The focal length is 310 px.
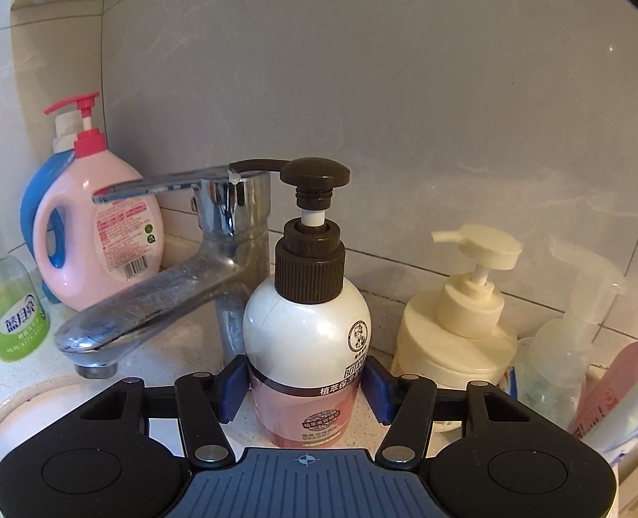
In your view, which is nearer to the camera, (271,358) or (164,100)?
(271,358)

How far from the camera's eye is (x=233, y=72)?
0.242 m

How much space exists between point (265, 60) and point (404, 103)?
0.119 m

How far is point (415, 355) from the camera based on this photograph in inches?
6.72

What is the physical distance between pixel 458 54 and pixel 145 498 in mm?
247

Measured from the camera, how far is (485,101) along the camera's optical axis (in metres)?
0.169

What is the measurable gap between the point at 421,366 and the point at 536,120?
17.3cm

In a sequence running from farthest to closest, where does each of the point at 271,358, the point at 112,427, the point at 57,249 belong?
the point at 57,249 → the point at 271,358 → the point at 112,427

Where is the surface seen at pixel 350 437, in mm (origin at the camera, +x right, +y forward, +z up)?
(23, 197, -123)

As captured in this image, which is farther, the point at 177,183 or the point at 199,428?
the point at 177,183

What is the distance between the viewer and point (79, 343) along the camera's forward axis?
110mm

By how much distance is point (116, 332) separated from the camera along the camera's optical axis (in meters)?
0.121

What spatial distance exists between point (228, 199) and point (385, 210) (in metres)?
0.120

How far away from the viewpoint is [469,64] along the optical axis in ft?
0.533

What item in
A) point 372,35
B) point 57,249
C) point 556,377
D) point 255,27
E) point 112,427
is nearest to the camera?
point 112,427

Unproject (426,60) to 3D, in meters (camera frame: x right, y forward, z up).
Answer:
(0.072, 0.175, 0.133)

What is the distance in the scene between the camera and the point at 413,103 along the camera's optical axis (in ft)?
0.632

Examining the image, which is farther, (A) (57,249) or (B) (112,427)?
(A) (57,249)

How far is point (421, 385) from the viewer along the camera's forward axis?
0.295ft

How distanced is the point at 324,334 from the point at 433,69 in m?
0.184

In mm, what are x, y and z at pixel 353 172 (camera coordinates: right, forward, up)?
(26, 235, 65)

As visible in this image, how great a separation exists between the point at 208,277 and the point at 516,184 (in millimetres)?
202

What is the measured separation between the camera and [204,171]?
0.575ft
